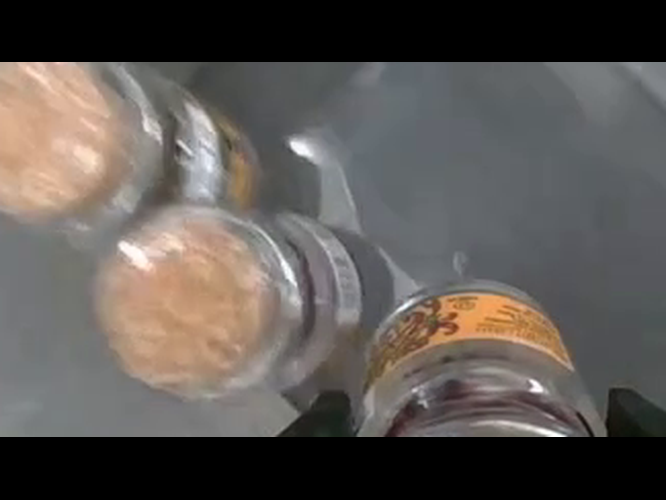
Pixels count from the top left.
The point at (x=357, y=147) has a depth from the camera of 184 mm.
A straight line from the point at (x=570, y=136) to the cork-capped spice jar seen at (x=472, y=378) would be 103 mm long.
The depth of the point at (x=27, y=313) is 208 mm.
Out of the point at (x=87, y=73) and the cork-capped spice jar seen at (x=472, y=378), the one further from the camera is the point at (x=87, y=73).
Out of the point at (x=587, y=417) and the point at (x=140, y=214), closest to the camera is the point at (x=587, y=417).
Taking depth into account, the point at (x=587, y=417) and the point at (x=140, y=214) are 85 mm apart.
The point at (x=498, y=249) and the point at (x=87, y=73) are 102 mm apart.
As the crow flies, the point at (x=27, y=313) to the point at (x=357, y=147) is 109 mm.
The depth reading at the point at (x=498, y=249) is 173 mm.
